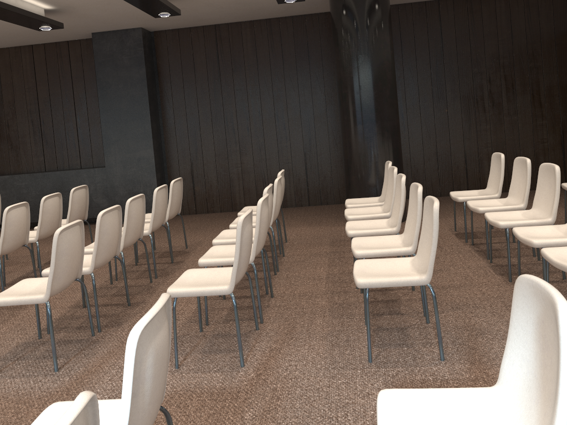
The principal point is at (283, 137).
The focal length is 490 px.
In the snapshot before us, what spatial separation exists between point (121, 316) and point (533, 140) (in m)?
6.61

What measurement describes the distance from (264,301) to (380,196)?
2.70 metres

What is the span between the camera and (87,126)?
27.4 ft

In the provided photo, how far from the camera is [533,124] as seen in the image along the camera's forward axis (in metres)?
7.67

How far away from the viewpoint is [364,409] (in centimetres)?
240

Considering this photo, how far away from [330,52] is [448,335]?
18.1ft

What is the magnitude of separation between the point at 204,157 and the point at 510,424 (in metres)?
7.02

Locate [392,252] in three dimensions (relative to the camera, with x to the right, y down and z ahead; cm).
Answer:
(78, 82, 345)

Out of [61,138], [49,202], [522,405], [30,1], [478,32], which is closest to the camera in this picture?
[522,405]

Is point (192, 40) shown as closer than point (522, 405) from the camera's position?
No

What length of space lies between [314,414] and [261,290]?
1871 millimetres

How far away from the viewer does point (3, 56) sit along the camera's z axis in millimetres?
8459

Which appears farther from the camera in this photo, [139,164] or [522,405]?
[139,164]

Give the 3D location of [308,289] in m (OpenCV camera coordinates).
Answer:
(0.22, 1.30, 4.14)

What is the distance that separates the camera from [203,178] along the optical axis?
26.9 ft

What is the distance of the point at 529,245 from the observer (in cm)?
341

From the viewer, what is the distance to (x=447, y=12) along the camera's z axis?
7.72m

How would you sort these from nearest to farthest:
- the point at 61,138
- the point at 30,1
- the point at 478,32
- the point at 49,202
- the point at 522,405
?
the point at 522,405
the point at 49,202
the point at 30,1
the point at 478,32
the point at 61,138

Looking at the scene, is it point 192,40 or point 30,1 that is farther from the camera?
point 192,40

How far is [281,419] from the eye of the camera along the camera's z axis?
7.80 ft

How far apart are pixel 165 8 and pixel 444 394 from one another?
520 centimetres

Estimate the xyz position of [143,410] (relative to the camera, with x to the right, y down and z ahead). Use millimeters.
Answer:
(-427, 835, 1481)

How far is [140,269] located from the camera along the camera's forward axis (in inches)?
206
